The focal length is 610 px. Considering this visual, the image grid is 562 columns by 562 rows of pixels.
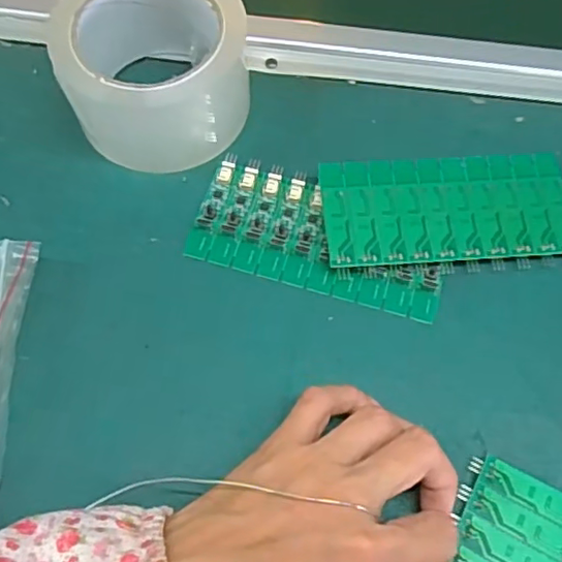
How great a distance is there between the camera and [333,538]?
217mm

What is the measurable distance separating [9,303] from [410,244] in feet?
0.675

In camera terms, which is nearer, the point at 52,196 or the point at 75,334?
the point at 75,334

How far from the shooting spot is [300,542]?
0.220 meters

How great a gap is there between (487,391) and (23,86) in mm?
330

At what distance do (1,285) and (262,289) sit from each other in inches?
5.23

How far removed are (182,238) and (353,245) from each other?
0.095 meters

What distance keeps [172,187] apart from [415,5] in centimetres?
30.5

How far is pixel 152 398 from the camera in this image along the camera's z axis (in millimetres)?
303

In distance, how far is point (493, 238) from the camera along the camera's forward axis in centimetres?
32.8

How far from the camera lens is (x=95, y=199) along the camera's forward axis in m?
0.347

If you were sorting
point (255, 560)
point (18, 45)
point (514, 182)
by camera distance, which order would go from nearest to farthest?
point (255, 560) → point (514, 182) → point (18, 45)

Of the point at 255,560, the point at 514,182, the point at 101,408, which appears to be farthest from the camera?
the point at 514,182

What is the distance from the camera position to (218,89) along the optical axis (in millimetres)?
331

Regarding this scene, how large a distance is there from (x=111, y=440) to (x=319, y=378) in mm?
106

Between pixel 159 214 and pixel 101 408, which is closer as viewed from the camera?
pixel 101 408

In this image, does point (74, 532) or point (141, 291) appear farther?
point (141, 291)

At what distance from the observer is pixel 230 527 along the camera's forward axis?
0.230m

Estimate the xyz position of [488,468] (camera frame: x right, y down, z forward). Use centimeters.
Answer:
(9.5, 8.6, 28.3)

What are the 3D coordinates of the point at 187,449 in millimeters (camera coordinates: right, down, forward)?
(-46, 82, 298)

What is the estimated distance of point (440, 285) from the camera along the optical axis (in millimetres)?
323

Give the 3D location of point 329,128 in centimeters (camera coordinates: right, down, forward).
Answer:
(2.9, -9.3, 36.8)

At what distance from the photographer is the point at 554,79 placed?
383 mm
